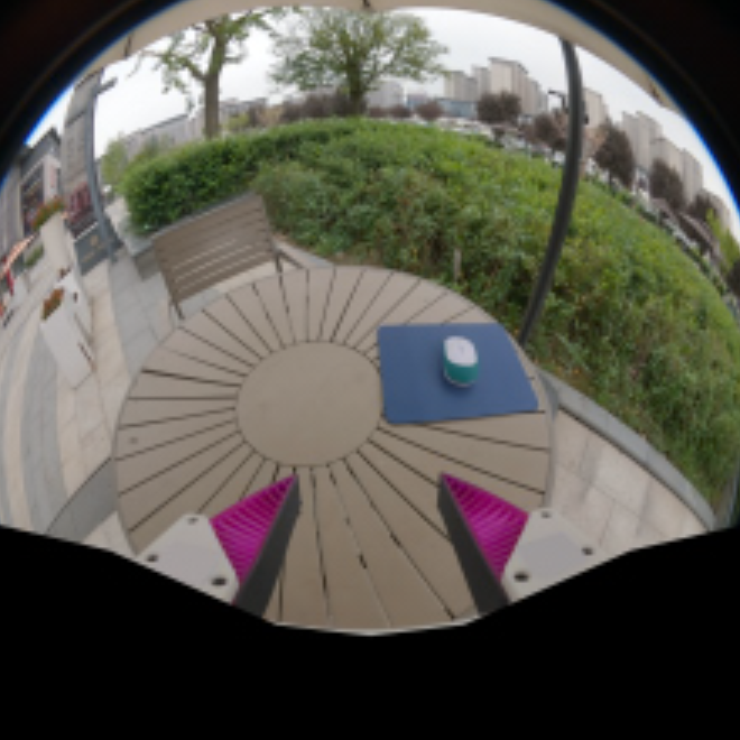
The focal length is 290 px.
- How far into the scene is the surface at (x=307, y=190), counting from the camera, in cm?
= 204.8
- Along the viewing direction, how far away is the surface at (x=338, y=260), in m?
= 2.213
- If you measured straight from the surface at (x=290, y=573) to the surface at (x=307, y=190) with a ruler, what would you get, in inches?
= 98.4
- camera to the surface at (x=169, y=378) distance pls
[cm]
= 47.3
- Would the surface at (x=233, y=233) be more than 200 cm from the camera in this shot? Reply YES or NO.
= NO.
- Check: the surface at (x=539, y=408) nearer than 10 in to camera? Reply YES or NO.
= NO.
